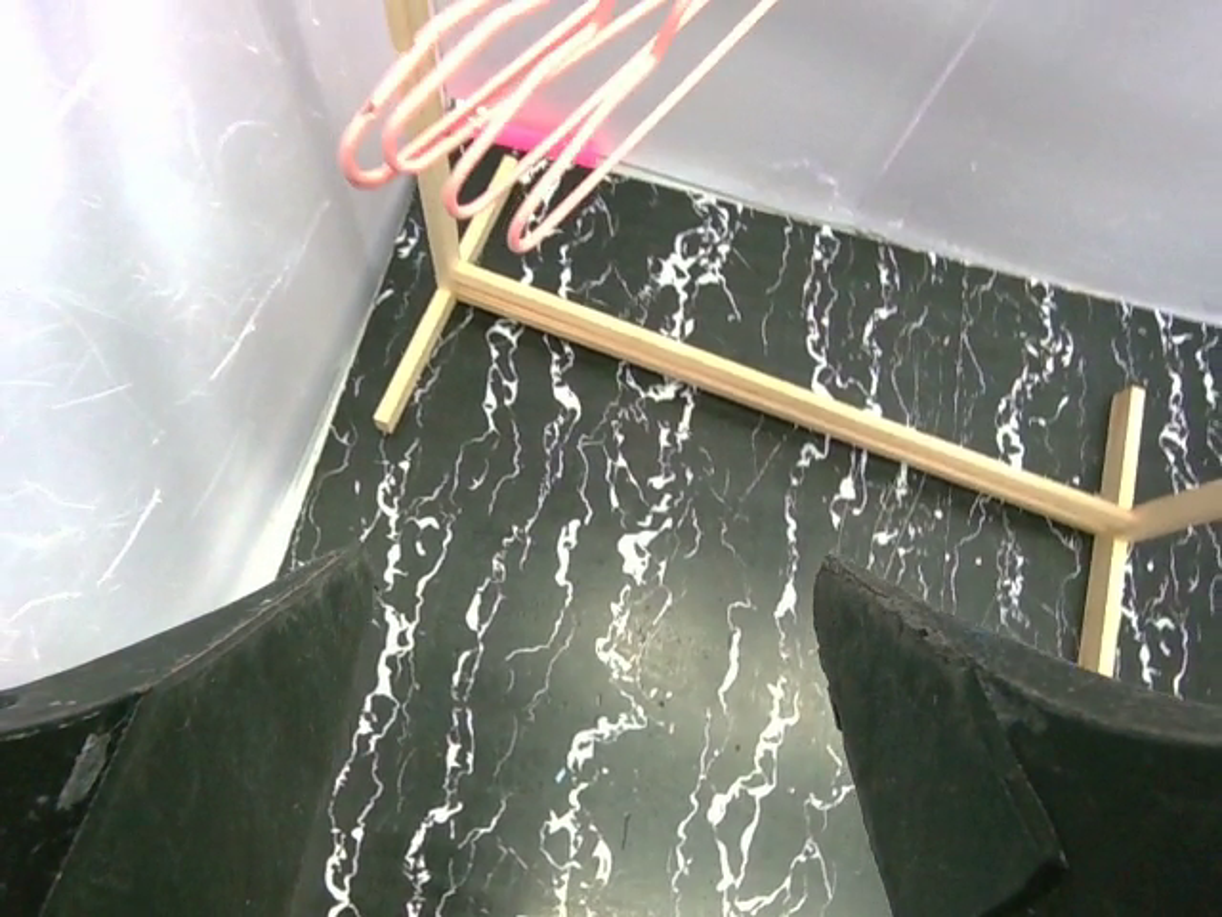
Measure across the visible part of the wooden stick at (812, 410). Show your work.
True size ≈ 58.2 cm
Opposite edges: (453, 278), (1125, 526)
Size in pixels = √((1125 − 453)² + (526 − 278)²) = 716 px
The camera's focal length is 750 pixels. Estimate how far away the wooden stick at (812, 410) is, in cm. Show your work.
Depth = focal length × true size / size in pixels = 750 × 58.2 / 716 = 61.0 cm
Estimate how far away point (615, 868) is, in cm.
51.8
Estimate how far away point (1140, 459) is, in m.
0.66
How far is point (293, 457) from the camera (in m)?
0.57
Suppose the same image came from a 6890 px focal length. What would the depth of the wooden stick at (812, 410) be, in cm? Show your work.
Depth = focal length × true size / size in pixels = 6890 × 58.2 / 716 = 560.1 cm
